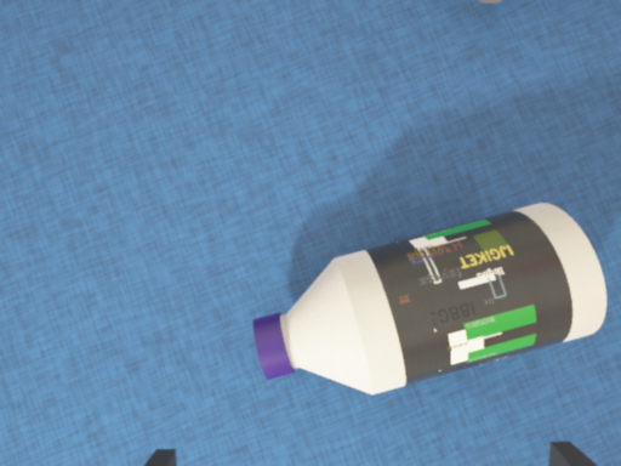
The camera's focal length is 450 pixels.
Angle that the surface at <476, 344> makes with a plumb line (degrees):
57 degrees
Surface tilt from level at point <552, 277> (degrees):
2 degrees
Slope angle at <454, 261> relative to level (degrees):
33 degrees
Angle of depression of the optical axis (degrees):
84 degrees
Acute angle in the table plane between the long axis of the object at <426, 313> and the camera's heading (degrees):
78 degrees
